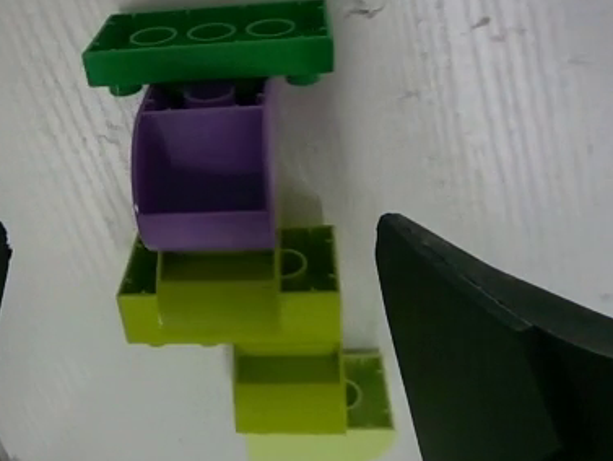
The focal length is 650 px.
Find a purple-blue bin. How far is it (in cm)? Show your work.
Position in the image: (200, 155)
Opposite edges: (201, 83), (205, 249)
Size in the image = √((205 - 201)² + (249 - 83)²) = 166 px
Actual size ≈ 4.1 cm
Depth = focal length × actual size / size in the image = 650 × 4.1 / 166 = 16.1 cm
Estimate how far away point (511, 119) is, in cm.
19.2
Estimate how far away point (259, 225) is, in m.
0.15
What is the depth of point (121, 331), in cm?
23.9
